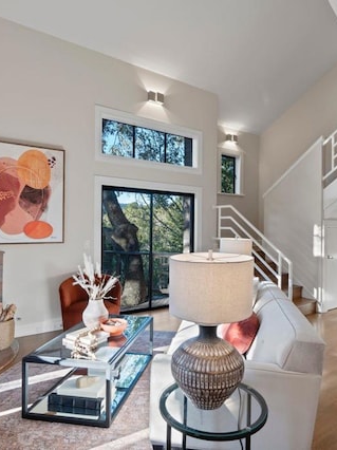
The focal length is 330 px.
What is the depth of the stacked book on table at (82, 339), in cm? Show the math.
Opposite edges: (62, 339), (109, 337)
True span ≈ 37.1 cm
Span in pixels = √((109 − 62)² + (339 − 337)²) = 47 px
Distance = focal length × true span ÷ span in pixels = 330 × 37.1 ÷ 47 = 260.5 cm
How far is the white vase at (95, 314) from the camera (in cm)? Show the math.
Opposite edges: (95, 299), (95, 329)
True span ≈ 26.8 cm
Span in pixels = 329 − 299 = 30 px
Distance = focal length × true span ÷ span in pixels = 330 × 26.8 ÷ 30 = 294.8 cm
